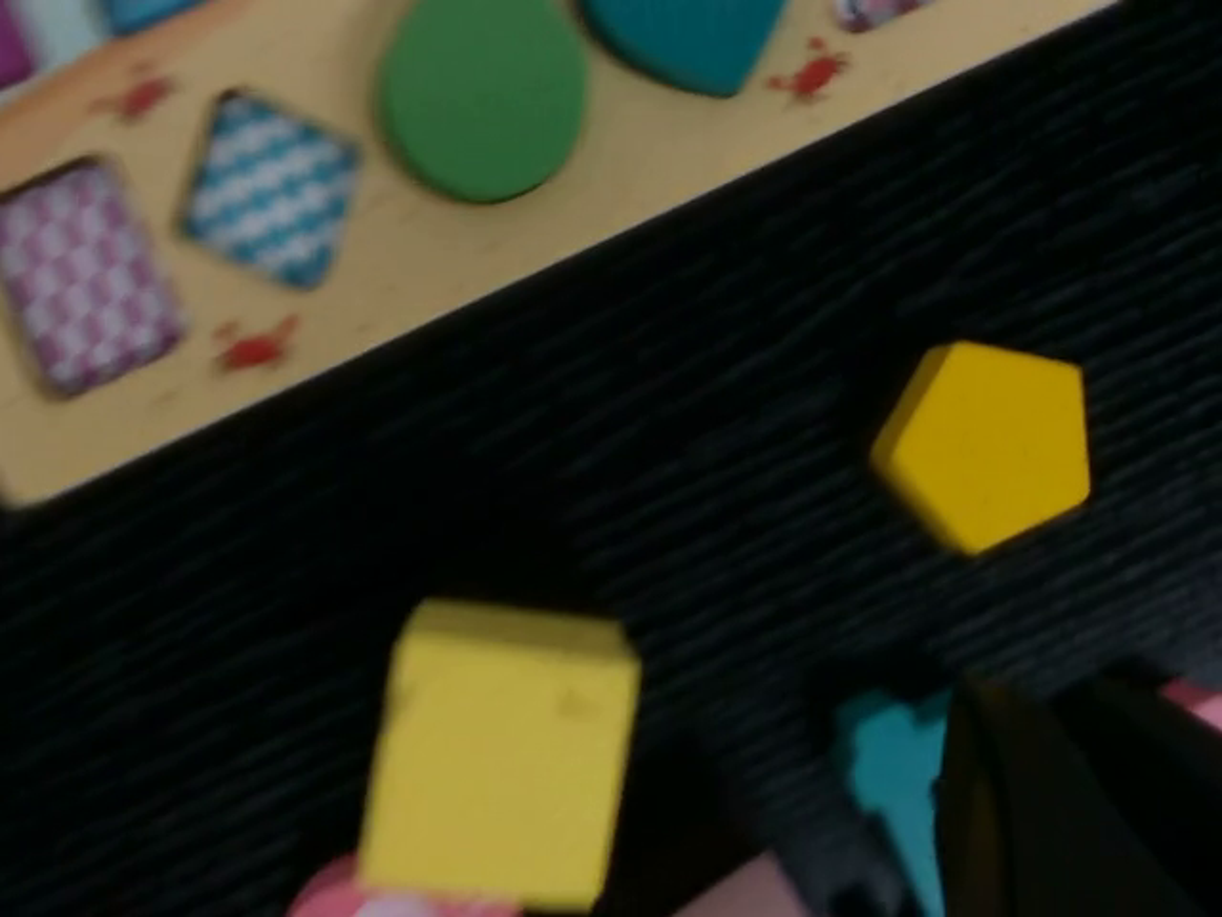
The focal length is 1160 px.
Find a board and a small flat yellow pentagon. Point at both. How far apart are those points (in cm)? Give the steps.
Board: pixel (476, 266), depth ≈ 22.5 cm
Small flat yellow pentagon: pixel (982, 442), depth ≈ 20.2 cm
Gap across the image ≈ 9.7 cm
Depth gap = 22.5 − 20.2 = 2.3 cm
Straight-line distance = √(gap across the image² + depth gap²) = √(9.7² + 2.3²) = 10.0 cm
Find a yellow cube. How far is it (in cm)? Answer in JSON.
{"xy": [499, 753], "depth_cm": 18.7}
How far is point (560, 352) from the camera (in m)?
0.22
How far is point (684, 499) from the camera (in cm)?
22.6
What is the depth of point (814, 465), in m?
0.23
